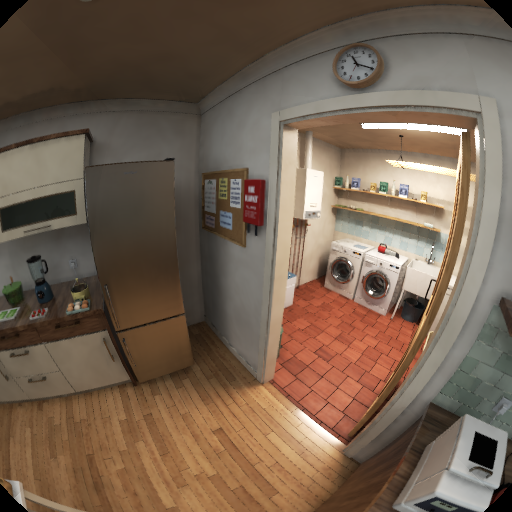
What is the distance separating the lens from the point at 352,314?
2.737 meters

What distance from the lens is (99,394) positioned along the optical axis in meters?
1.210

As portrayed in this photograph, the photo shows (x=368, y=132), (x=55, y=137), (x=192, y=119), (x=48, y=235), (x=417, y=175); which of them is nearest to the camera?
(x=55, y=137)

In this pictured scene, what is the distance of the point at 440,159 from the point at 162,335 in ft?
13.340

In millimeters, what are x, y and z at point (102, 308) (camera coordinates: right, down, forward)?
(-1068, 365, 1128)

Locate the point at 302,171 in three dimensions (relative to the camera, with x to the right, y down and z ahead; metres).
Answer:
(0.619, -1.124, 2.544)

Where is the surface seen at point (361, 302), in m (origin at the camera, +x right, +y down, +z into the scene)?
(1.681, 0.741, 2.941)

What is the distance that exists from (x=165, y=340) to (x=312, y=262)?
9.318 feet

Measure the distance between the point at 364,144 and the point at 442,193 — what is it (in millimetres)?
1449

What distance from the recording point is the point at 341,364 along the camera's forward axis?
1.857m

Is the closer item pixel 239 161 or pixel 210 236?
pixel 239 161

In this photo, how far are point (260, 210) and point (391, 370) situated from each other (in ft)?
7.035

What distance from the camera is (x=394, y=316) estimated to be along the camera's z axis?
102.77 inches

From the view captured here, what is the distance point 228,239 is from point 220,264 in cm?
33.6

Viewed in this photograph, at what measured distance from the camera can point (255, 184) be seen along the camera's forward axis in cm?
121.0

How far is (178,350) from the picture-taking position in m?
1.622

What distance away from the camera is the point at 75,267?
4.617 feet

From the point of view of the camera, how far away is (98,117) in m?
1.149

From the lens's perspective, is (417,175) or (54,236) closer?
(54,236)

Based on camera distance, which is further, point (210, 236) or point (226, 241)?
point (210, 236)

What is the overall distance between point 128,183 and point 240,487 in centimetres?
209.6

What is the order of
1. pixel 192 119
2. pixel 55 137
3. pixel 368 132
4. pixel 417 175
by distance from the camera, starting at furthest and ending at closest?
pixel 417 175
pixel 368 132
pixel 192 119
pixel 55 137

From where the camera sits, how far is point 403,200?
2.602 m
